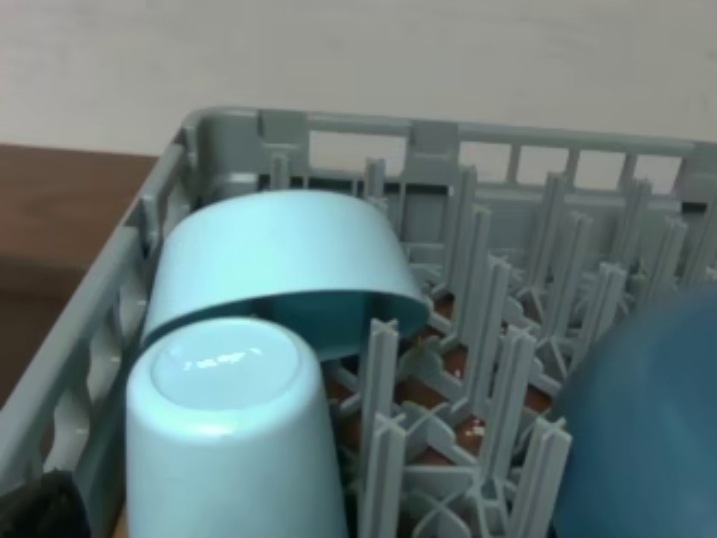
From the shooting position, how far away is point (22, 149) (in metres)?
0.616

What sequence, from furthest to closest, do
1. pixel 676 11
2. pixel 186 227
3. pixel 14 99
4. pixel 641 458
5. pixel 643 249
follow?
pixel 14 99 → pixel 676 11 → pixel 643 249 → pixel 186 227 → pixel 641 458

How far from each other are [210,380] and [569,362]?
9.76 inches

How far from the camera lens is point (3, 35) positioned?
0.579m

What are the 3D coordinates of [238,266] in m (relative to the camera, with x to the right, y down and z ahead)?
(-0.042, -0.001, 0.256)

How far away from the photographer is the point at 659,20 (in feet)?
1.794

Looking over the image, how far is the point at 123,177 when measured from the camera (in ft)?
1.914

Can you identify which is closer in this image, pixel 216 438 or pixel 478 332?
pixel 216 438

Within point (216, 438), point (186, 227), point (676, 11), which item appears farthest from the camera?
point (676, 11)

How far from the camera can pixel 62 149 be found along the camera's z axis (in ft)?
2.039

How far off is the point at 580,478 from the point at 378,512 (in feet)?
0.225

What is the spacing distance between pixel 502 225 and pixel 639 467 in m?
0.270

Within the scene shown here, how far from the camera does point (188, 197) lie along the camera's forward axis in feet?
1.317

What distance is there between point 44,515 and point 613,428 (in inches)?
7.25

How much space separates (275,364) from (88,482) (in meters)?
0.082

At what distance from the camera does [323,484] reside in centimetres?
22.4

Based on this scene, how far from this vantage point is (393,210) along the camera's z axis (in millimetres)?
467

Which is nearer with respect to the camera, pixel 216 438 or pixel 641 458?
pixel 216 438

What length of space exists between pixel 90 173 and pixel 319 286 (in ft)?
1.302

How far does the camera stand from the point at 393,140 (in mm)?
452

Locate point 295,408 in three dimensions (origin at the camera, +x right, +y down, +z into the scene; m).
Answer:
(-0.017, 0.040, 0.204)

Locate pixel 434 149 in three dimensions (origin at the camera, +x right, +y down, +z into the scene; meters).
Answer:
(0.050, -0.077, 0.454)

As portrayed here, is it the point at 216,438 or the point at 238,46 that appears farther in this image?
the point at 238,46
